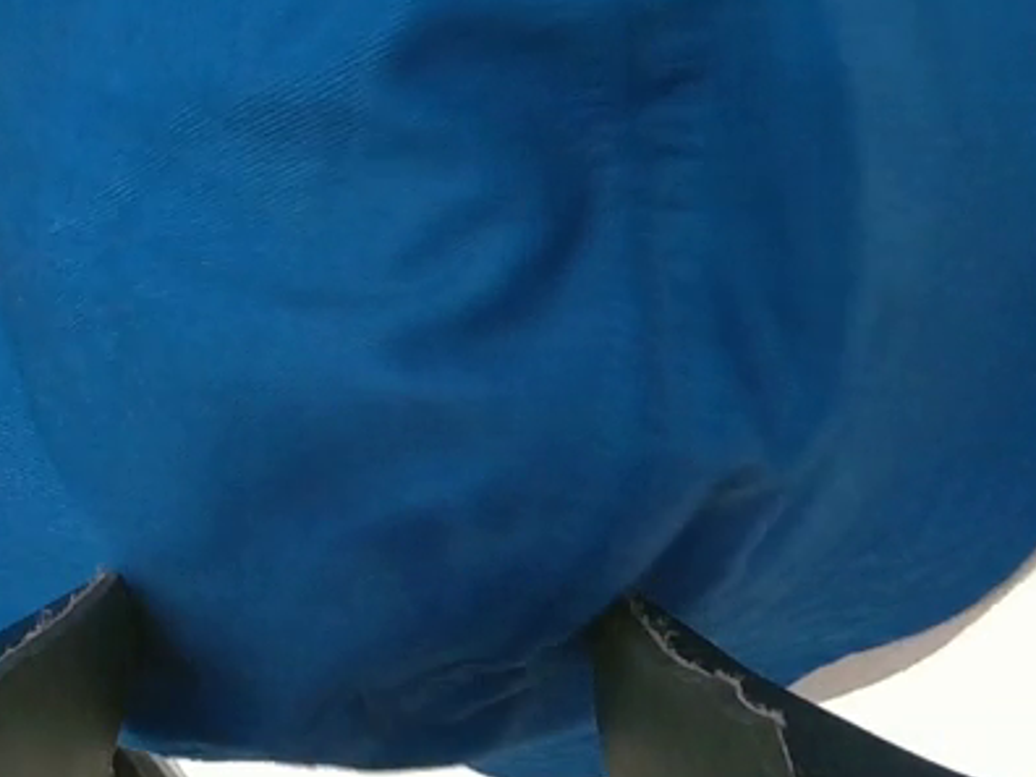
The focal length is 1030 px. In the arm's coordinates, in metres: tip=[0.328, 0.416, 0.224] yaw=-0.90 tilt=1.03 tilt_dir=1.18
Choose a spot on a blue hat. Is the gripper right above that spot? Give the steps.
Blue hat: at (409, 257)
Spot straight below the gripper: (357, 608)
Offset right in the image ≈ 0.026 m
Offset up in the image ≈ 0.044 m
Image right, in the arm's axes = (cos(yaw), sin(yaw)) = (cos(-0.90), sin(-0.90)) = (0.622, -0.783)
Image up, in the arm's axes = (-sin(yaw), cos(yaw)) = (0.783, 0.622)
Move = offset right × image right + offset up × image up = 0.026 × (0.622, -0.783) + 0.044 × (0.783, 0.622) = (0.051, 0.007) m
Target = tip + move = (0.328, 0.416) + (0.051, 0.007) = (0.379, 0.423) m
Length of the move = √(0.051² + 0.007²) = 0.051 m
Lined up (within 0.02 m)? 0.051 ≥ 0.02, so no
